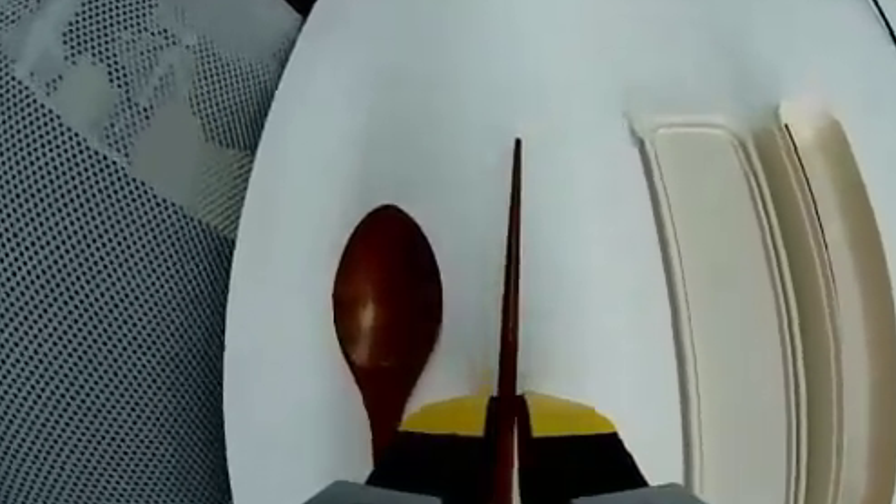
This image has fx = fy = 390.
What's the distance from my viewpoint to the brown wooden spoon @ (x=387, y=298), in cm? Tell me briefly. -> 12.4cm or so.
